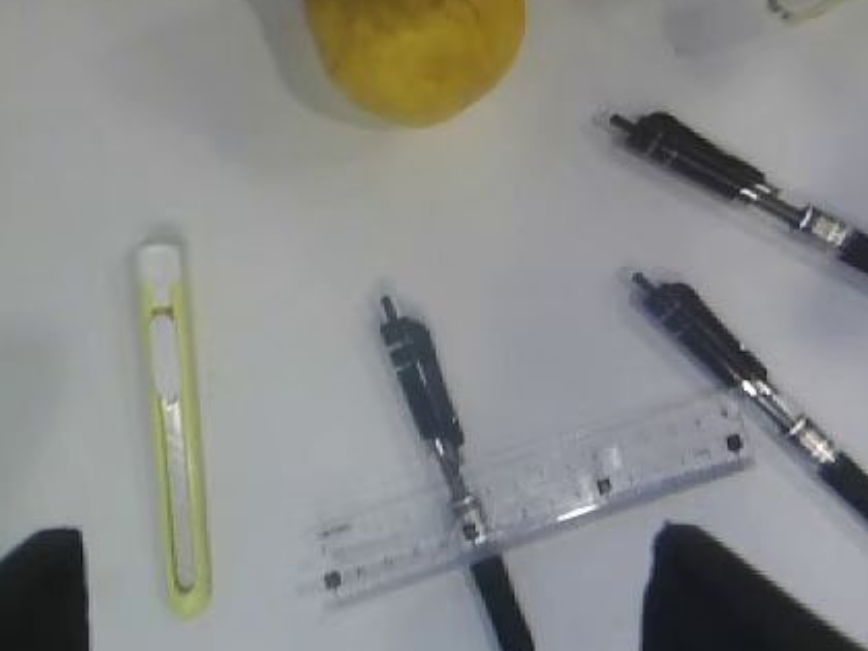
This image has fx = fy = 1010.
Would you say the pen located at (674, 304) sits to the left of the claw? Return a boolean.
false
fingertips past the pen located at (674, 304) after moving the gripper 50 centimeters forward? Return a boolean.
true
